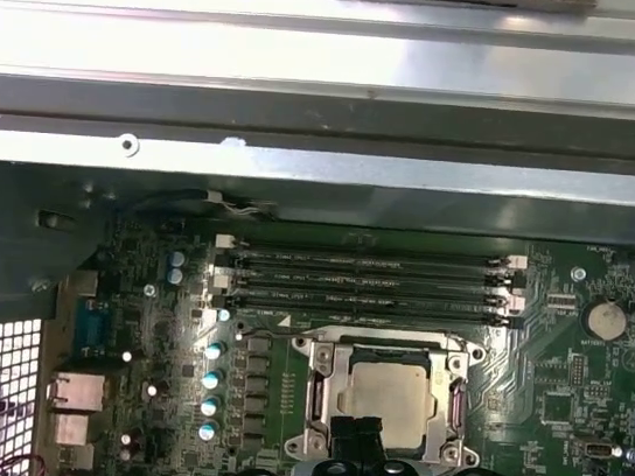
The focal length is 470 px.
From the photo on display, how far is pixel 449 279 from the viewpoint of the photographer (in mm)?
243

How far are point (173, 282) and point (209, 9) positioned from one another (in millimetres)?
168

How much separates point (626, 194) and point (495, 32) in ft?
0.726

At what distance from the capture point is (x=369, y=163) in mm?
100

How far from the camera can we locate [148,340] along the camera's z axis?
0.245 meters

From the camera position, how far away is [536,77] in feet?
0.921

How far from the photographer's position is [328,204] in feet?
0.655

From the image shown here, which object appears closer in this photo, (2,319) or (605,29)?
(2,319)

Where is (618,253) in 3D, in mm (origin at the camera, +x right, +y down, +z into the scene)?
(162, 8, 244)

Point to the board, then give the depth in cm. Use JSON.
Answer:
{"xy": [542, 372], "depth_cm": 24.0}

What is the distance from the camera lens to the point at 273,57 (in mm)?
284

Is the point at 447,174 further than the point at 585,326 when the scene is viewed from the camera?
No

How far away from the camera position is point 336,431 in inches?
5.67

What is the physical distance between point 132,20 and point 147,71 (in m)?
0.034

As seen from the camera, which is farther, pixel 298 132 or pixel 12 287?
pixel 12 287

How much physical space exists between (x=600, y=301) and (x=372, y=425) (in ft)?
0.532

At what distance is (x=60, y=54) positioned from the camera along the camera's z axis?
28.3 cm

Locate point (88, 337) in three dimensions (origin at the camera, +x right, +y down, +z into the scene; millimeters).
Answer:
(-118, 51, 237)

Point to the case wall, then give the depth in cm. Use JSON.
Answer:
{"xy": [307, 55], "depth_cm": 28.4}
